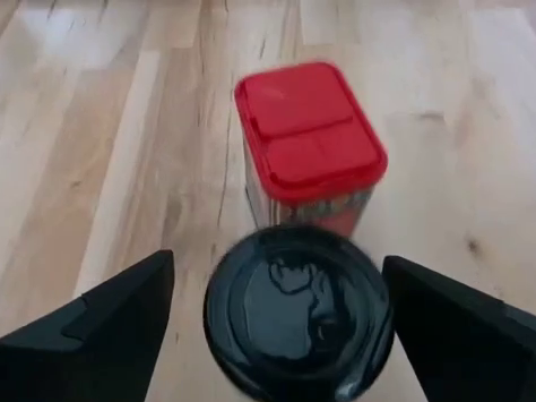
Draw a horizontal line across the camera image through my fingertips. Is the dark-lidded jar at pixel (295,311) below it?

Yes.

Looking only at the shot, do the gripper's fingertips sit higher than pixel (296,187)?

No.

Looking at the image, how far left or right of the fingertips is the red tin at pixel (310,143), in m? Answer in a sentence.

To line the gripper up with the red tin at pixel (310,143), it needs to move 0.014 m to the right.

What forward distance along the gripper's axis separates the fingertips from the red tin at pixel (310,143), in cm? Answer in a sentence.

The along-axis distance from the fingertips to the red tin at pixel (310,143) works out to 4.1 cm.

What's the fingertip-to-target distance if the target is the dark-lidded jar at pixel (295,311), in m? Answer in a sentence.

The separation between the fingertips and the dark-lidded jar at pixel (295,311) measures 0.027 m.

